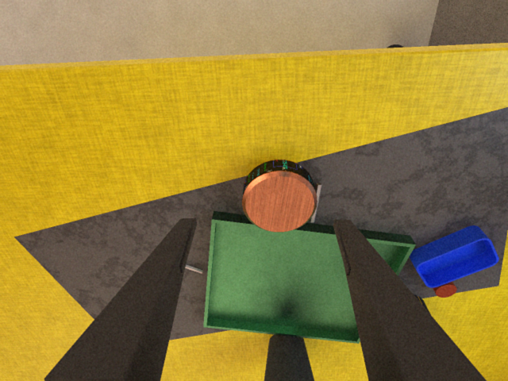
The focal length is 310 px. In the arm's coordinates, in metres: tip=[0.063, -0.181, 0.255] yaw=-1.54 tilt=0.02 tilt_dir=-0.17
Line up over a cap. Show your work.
Cap: pixel (445, 290)
Spot straight below the gripper: (264, 95)
Offset right in the image ≈ 0.257 m
Offset up in the image ≈ -0.269 m
Image right, in the arm's axes = (cos(yaw), sin(yaw)) = (cos(-1.54), sin(-1.54)) = (0.031, -1.000)
Image up, in the arm's axes = (-sin(yaw), cos(yaw)) = (1.000, 0.031)
Move = offset right · image right + offset up · image up = 0.257 · (0.031, -1.000) + (-0.269) · (1.000, 0.031) = (-0.261, -0.265) m
Target = tip + move = (0.063, -0.181) + (-0.261, -0.265) = (-0.198, -0.446) m
Distance to move = √((-0.261)² + (-0.265)²) = 0.372 m
Lined up already (within 0.02 m)? 0.372 ≥ 0.02, so no
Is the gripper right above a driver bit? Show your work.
Driver bit: pixel (318, 192)
Spot straight below the gripper: (264, 95)
Offset right in the image ≈ 0.065 m
Offset up in the image ≈ -0.113 m
Image right, in the arm's axes = (cos(yaw), sin(yaw)) = (cos(-1.54), sin(-1.54)) = (0.031, -1.000)
Image up, in the arm's axes = (-sin(yaw), cos(yaw)) = (1.000, 0.031)
Move = offset right · image right + offset up · image up = 0.065 · (0.031, -1.000) + (-0.113) · (1.000, 0.031) = (-0.111, -0.069) m
Target = tip + move = (0.063, -0.181) + (-0.111, -0.069) = (-0.048, -0.250) m
Distance to move = √((-0.111)² + (-0.069)²) = 0.131 m
Lined up (within 0.02 m)? 0.131 ≥ 0.02, so no
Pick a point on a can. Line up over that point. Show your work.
Can: pixel (279, 196)
Spot straight below the gripper: (264, 95)
Offset right in the image ≈ 0.016 m
Offset up in the image ≈ -0.101 m
Image right, in the arm's axes = (cos(yaw), sin(yaw)) = (cos(-1.54), sin(-1.54)) = (0.031, -1.000)
Image up, in the arm's axes = (-sin(yaw), cos(yaw)) = (1.000, 0.031)
Move = offset right · image right + offset up · image up = 0.016 · (0.031, -1.000) + (-0.101) · (1.000, 0.031) = (-0.101, -0.019) m
Target = tip + move = (0.063, -0.181) + (-0.101, -0.019) = (-0.038, -0.200) m
Distance to move = √((-0.101)² + (-0.019)²) = 0.103 m
Lined up already (within 0.02 m)? 0.103 ≥ 0.02, so no
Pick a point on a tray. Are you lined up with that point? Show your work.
Tray: pixel (286, 279)
Spot straight below the gripper: (264, 95)
Offset right in the image ≈ 0.033 m
Offset up in the image ≈ -0.270 m
Image right, in the arm's axes = (cos(yaw), sin(yaw)) = (cos(-1.54), sin(-1.54)) = (0.031, -1.000)
Image up, in the arm's axes = (-sin(yaw), cos(yaw)) = (1.000, 0.031)
Move = offset right · image right + offset up · image up = 0.033 · (0.031, -1.000) + (-0.270) · (1.000, 0.031) = (-0.269, -0.041) m
Target = tip + move = (0.063, -0.181) + (-0.269, -0.041) = (-0.206, -0.222) m
Distance to move = √((-0.269)² + (-0.041)²) = 0.272 m
Lined up (within 0.02 m)? 0.272 ≥ 0.02, so no
